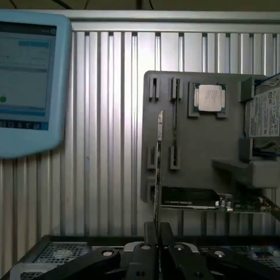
[request] how far is the green expansion card seen at (197, 197) from the processor seen at (207, 98) in real life
Roughly is fine.
[reply] 6 in
[request] depth of the green expansion card seen at (197, 197)
Roughly is fine.
[reply] 12 in
[request] How far away does the spot at pixel (29, 15) sit from the point where this was shot? Roughly is fine.
[reply] 14 in
[request] How far apart, point to point, are the tray seen at (197, 152) and the spot at pixel (191, 41)? Roughly is fine.
[reply] 7 in
[request] More than 8 in between the camera and the tray seen at (197, 152)?
[reply] yep
[request] So how far away from us is the spot at pixel (8, 57) in this picture? Roughly is fine.
[reply] 14 in
[request] Measure the teach pendant seen at (4, 76) to the spot at pixel (137, 70), straight line. Roughly is fine.
[reply] 8 in
